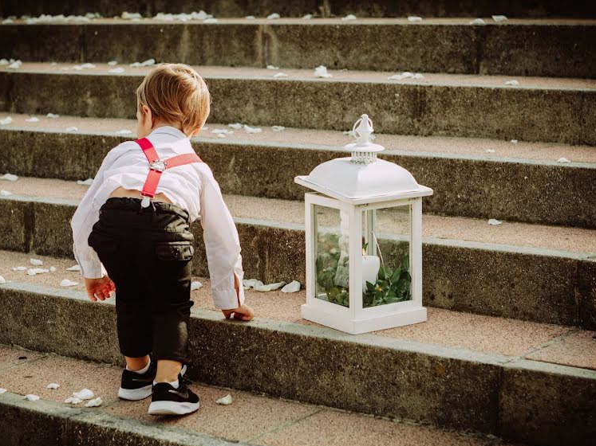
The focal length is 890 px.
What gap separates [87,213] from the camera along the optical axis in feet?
11.1

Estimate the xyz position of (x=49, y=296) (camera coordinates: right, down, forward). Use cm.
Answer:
(-111, 33, 397)

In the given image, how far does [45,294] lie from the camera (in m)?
3.99

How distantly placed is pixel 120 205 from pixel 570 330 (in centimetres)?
175

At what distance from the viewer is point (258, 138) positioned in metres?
4.73

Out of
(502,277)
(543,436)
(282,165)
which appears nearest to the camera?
(543,436)

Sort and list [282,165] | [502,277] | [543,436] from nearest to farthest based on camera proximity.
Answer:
[543,436], [502,277], [282,165]

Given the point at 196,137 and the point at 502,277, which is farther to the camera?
the point at 196,137

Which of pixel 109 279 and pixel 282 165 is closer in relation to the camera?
pixel 109 279

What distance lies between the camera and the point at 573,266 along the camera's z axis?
341 centimetres

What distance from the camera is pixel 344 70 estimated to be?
5407 mm

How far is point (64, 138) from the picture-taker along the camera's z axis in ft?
16.7

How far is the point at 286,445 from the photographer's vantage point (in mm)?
3013

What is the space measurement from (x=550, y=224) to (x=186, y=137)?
1.65m

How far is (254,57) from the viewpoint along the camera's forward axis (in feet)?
18.8

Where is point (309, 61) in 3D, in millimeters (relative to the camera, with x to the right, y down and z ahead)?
(74, -1006, 5548)

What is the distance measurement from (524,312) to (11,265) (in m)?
2.53

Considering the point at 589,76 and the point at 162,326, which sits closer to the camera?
the point at 162,326

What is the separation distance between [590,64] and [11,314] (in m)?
3.27

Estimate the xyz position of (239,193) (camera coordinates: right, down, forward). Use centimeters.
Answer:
(-30, -16, 462)

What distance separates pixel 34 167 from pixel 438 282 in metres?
2.72

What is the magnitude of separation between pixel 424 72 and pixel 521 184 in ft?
4.71

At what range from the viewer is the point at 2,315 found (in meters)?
4.13
